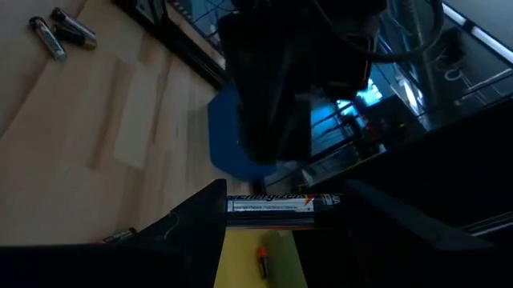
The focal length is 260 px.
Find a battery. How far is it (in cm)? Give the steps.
Location: (269, 212)
Edge pixels: (284, 195), (284, 229)
Size in the image = 229 - 195 = 34 px
Real size: about 1.3 cm
Distance = focal length * real size / size in the image = 260 * 1.3 / 34 = 9.9 cm
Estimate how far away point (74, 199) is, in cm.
24.6
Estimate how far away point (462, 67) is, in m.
2.737
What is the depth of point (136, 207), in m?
0.298
